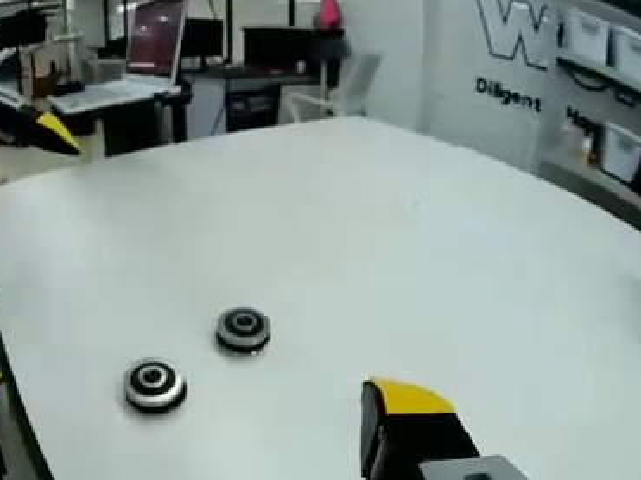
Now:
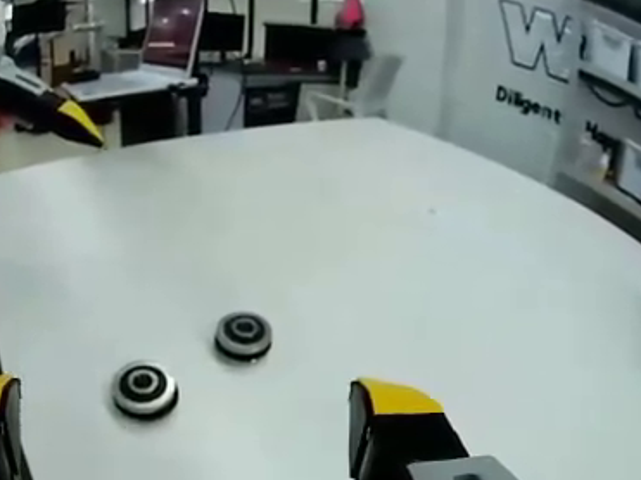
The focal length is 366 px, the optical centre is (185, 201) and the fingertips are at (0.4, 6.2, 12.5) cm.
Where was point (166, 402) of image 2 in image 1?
[174, 396]
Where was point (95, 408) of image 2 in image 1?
[108, 403]
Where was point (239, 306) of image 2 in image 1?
[237, 302]
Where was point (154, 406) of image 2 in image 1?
[163, 400]
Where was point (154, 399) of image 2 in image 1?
[163, 393]
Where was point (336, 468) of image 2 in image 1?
[342, 461]
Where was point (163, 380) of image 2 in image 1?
[171, 375]
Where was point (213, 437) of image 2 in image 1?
[218, 431]
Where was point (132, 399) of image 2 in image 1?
[142, 394]
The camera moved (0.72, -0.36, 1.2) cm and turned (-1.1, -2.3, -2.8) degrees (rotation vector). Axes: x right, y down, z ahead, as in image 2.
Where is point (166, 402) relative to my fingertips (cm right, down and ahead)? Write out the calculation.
In image 1: (174, 396)
Lens distortion: too large to triangulate
Depth by eye ≈ 20.3 cm
Right of the camera ≈ -1.2 cm
Down from the camera ≈ 12.5 cm
From the fingertips = (right, down, depth) − fingertips = (-1.2, 12.5, 20.3) − (0.4, 6.2, 12.5) = (-1.6, 6.3, 7.8) cm
Between the fingers? no
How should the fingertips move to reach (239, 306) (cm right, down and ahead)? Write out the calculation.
In image 1: (237, 302)
Lens distortion: small
With the camera's turn undone = (237, 302) rotated by (1.1, 2.3, 2.8) degrees = (247, 298)
Parallax in x = 247 − 239 = 8 px, too small to triangulate
Depth by eye ≈ 31.0 cm
Right of the camera ≈ 4.7 cm
Down from the camera ≈ 9.2 cm
From the fingertips = (right, down, depth) − fingertips = (4.7, 9.2, 31.0) − (0.4, 6.2, 12.5) = (4.3, 3.0, 18.5) cm
Between the fingers? no
